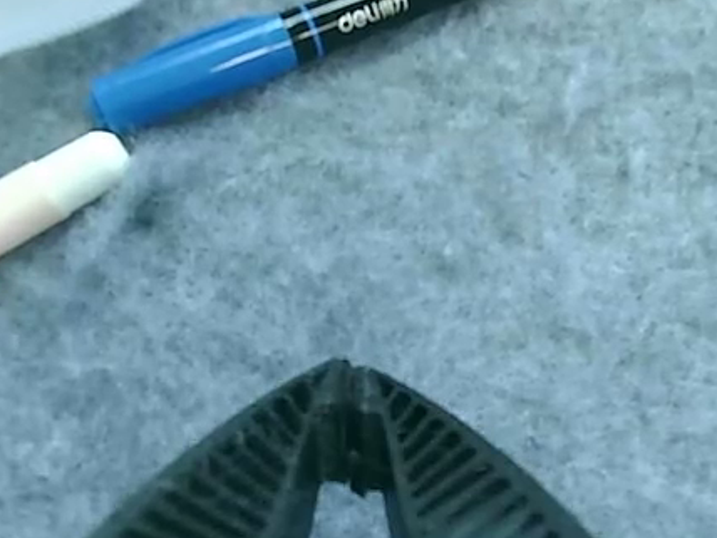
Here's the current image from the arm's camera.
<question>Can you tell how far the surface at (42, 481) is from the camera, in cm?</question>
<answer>14</answer>
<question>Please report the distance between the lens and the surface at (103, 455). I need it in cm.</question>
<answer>14</answer>
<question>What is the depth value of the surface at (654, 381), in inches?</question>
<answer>6</answer>
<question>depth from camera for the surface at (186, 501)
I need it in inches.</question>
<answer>4</answer>
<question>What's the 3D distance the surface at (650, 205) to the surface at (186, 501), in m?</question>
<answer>0.10</answer>
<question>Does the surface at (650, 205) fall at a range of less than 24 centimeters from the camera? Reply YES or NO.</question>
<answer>YES</answer>
